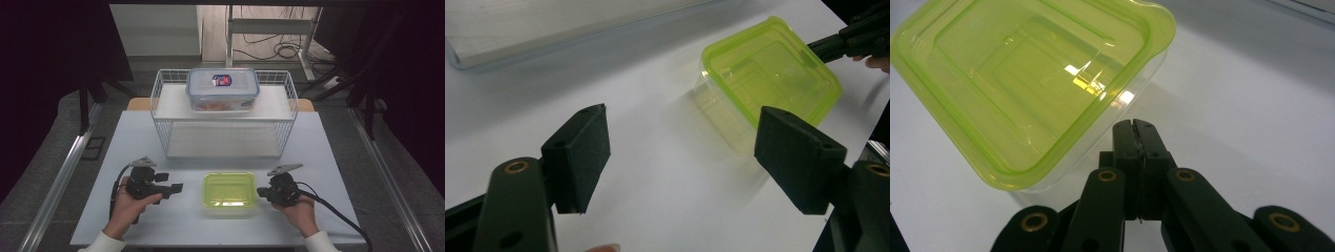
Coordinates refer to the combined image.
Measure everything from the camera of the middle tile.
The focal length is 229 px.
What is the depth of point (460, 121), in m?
0.147
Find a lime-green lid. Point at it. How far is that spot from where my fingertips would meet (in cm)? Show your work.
Where the fingertips would meet: at (686, 141), depth ≈ 11.4 cm
Lime-green lid: at (771, 67), depth ≈ 23.1 cm
Ahead = object depth - fingertip depth = 23.1 - 11.4 = 11.7 cm
Right of the fingertips ≈ 9.5 cm
Down from the fingertips ≈ -6.7 cm
Distance = √(ahead² + right² + down²) = √(11.7² + 9.5² + (-6.7)²) = 16.5 cm
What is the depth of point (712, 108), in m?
0.231
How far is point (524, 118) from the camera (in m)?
0.162
